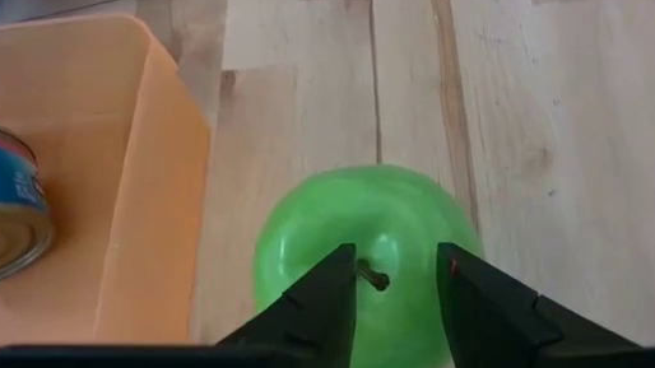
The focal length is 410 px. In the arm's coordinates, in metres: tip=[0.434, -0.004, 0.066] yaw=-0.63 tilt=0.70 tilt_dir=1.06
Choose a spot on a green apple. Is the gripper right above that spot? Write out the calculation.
Green apple: at (390, 224)
Spot straight below the gripper: (400, 262)
Gap right in the picture ≈ -0.002 m
Gap up in the picture ≈ 0.012 m
Picture right, in the arm's axes = (cos(yaw), sin(yaw)) = (cos(-0.63), sin(-0.63)) = (0.808, -0.589)
Picture up, in the arm's axes = (-sin(yaw), cos(yaw)) = (0.589, 0.808)
Move = gap right · picture right + gap up · picture up = -0.002 · (0.808, -0.589) + 0.012 · (0.589, 0.808) = (0.005, 0.011) m
Goal = tip + move = (0.434, -0.004) + (0.005, 0.011) = (0.439, 0.007) m
Length of the move = √(0.005² + 0.011²) = 0.012 m
Lined up (within 0.02 m)? 0.012 < 0.02, so yes
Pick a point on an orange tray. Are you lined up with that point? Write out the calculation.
Orange tray: at (142, 208)
Spot straight below the gripper: (400, 262)
Gap right in the picture ≈ -0.093 m
Gap up in the picture ≈ 0.024 m
Picture right, in the arm's axes = (cos(yaw), sin(yaw)) = (cos(-0.63), sin(-0.63)) = (0.808, -0.589)
Picture up, in the arm's axes = (-sin(yaw), cos(yaw)) = (0.589, 0.808)
Move = gap right · picture right + gap up · picture up = -0.093 · (0.808, -0.589) + 0.024 · (0.589, 0.808) = (-0.061, 0.074) m
Goal = tip + move = (0.434, -0.004) + (-0.061, 0.074) = (0.373, 0.070) m
Length of the move = √((-0.061)² + 0.074²) = 0.096 m
Lined up (within 0.02 m)? 0.096 ≥ 0.02, so no
